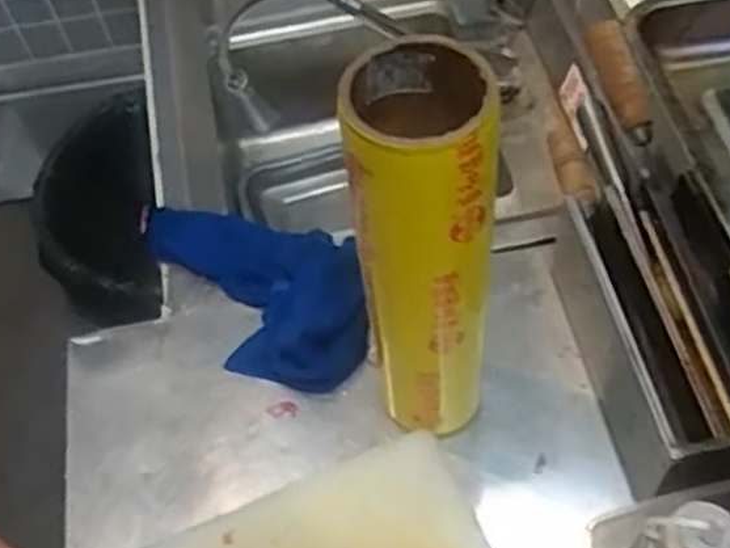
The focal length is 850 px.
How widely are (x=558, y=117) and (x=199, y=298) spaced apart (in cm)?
42.2

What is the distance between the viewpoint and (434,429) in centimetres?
71.5

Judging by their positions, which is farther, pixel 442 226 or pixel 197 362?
pixel 197 362

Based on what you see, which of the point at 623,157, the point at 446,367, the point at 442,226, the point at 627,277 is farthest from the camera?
the point at 623,157

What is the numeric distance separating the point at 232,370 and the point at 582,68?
1.547 ft

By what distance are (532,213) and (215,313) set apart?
0.332 metres

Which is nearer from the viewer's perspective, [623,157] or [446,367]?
[446,367]

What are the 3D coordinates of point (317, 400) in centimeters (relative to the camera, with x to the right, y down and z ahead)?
(-4.2, 11.6, 76.6)

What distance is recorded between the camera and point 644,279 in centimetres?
69.6

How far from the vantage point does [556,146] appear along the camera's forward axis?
77.5 centimetres

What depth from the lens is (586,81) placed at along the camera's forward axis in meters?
0.881

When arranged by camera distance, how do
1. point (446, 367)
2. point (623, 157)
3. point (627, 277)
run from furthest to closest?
point (623, 157) → point (627, 277) → point (446, 367)

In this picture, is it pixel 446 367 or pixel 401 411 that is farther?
pixel 401 411

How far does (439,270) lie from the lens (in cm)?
53.9

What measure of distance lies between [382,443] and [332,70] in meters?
0.608

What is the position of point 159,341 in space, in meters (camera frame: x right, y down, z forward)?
(-0.195, 0.065, 0.814)

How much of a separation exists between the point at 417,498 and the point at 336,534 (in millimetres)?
73

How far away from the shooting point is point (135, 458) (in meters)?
0.752

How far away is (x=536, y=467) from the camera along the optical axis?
721 millimetres

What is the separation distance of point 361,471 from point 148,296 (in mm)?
545

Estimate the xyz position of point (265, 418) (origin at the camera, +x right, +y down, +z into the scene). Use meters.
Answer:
(-0.089, 0.130, 0.757)

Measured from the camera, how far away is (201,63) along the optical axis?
1056 mm

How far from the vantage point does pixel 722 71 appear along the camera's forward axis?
60.7cm
